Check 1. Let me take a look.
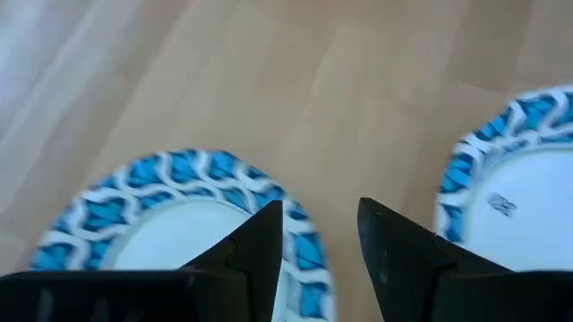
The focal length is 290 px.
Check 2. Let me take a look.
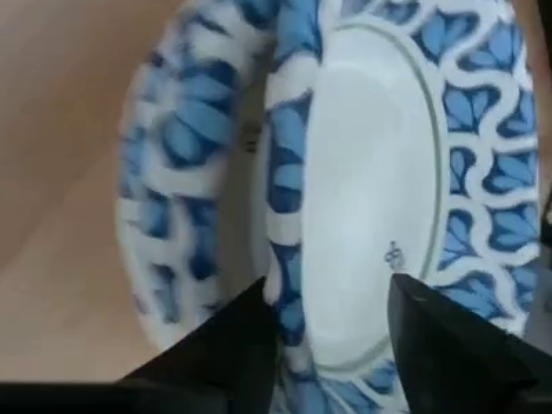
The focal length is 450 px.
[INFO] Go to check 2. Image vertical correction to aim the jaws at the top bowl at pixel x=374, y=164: Up.
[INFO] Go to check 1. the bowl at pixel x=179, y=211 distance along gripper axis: 77 millimetres.
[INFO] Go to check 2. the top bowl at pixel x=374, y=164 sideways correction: Right 25 millimetres.
